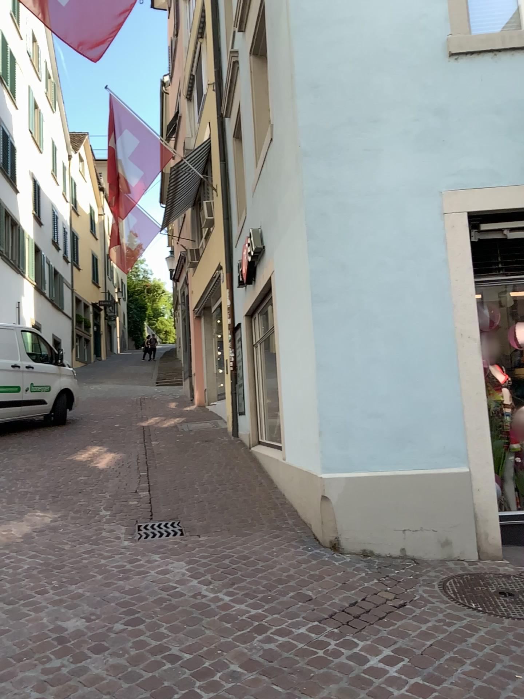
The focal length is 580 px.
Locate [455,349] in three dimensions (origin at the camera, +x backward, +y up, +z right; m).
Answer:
(-4.21, -0.01, 1.39)

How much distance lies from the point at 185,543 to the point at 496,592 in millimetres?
2070

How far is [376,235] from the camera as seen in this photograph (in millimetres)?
4344

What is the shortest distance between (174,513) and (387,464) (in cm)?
189

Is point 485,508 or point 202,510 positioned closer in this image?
point 485,508

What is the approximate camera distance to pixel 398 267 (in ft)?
14.1

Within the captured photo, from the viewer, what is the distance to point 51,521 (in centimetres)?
479

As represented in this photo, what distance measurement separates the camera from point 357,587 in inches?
134

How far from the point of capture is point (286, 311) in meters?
4.90

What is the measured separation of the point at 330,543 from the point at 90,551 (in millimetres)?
1691

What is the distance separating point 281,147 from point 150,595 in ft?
11.2

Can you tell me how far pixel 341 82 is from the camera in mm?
4508

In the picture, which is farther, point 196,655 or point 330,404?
point 330,404

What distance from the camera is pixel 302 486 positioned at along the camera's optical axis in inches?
186

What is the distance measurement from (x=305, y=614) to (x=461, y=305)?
2415 millimetres

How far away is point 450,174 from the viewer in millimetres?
4371

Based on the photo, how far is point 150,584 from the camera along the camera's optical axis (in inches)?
135

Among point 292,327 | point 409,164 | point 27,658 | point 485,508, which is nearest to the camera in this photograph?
point 27,658

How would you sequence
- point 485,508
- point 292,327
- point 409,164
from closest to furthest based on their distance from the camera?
point 485,508 → point 409,164 → point 292,327

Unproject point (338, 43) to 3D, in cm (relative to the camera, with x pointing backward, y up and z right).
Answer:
(-455, 238, 59)

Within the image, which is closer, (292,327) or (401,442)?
(401,442)

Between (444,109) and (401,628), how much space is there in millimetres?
3616

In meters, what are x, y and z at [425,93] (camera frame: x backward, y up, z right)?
(-4.44, 1.94, 1.24)
